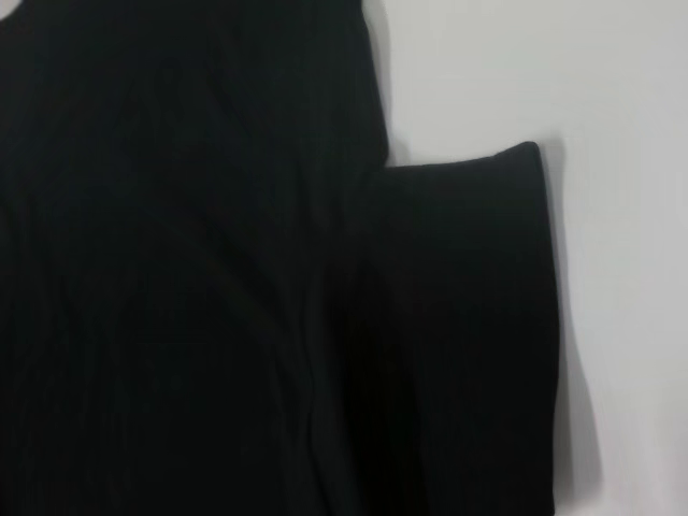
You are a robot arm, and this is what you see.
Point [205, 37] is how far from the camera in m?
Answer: 0.459
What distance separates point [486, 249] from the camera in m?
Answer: 0.272
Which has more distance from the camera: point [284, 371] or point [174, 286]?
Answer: point [174, 286]
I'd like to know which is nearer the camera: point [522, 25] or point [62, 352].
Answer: point [522, 25]
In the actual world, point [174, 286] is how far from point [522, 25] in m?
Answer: 0.250
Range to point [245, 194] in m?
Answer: 0.385
